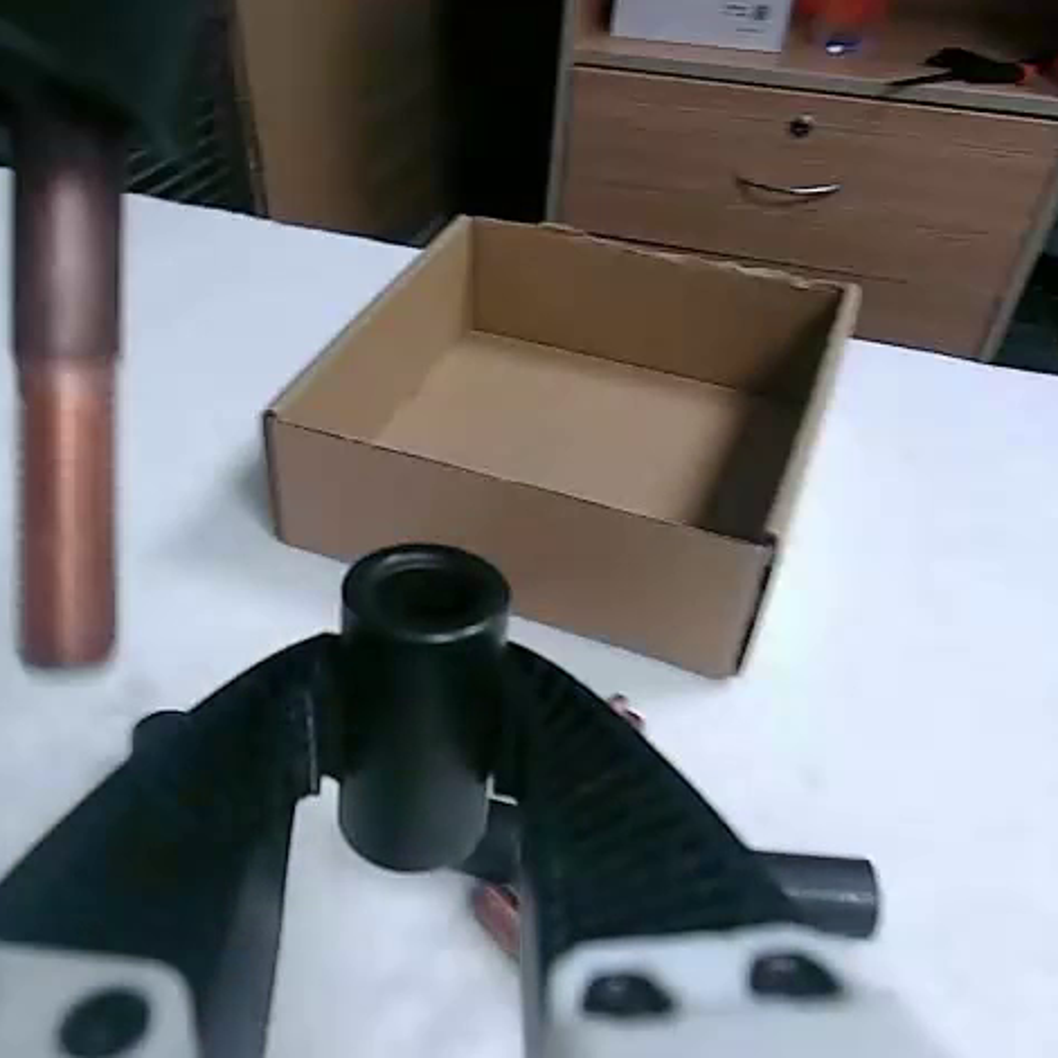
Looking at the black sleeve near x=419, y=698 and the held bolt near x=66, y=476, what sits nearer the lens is the held bolt.
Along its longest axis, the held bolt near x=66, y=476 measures 5.2 cm.
